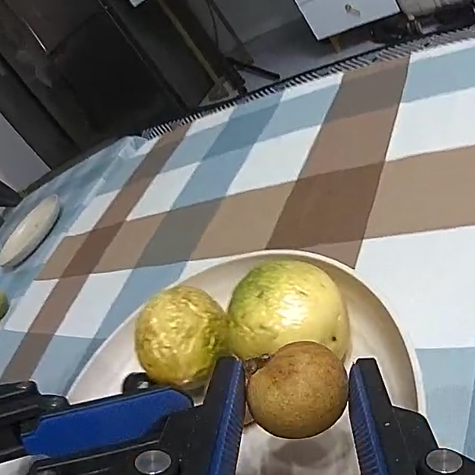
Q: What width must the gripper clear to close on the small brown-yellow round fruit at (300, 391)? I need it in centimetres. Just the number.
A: 2.8
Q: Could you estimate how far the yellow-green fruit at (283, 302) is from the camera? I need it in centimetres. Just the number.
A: 16.6
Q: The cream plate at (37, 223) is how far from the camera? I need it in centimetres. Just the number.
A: 89.5
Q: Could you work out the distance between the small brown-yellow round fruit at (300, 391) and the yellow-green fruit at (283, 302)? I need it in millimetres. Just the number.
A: 51
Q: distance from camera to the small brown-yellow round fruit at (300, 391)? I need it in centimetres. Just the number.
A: 12.0
